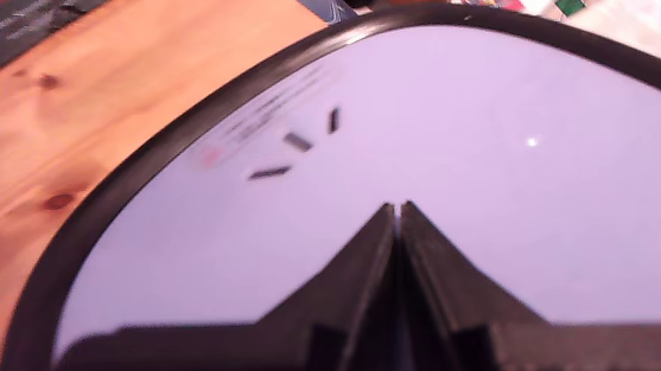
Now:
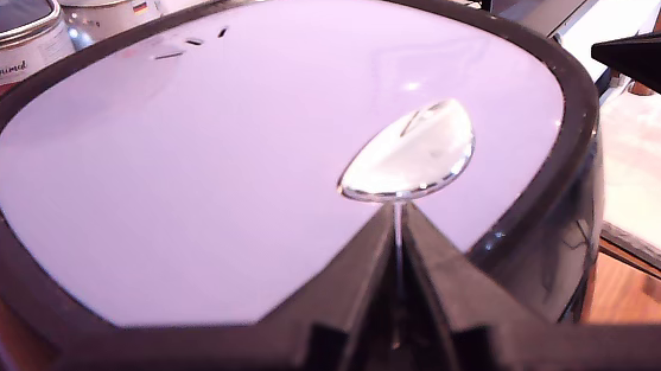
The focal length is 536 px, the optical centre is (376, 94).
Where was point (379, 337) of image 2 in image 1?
on the gripper
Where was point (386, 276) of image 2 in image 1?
on the gripper
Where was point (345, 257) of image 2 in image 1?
on the gripper
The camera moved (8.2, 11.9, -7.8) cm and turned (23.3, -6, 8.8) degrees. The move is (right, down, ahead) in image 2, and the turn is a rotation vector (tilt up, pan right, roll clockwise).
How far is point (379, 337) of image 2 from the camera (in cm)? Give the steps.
In image 1: it moves with the camera, so can't triangulate
Depth by eye ≈ 10.0 cm
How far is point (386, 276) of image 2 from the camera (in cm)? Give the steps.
In image 1: it moves with the camera, so can't triangulate
Depth by eye ≈ 10.6 cm
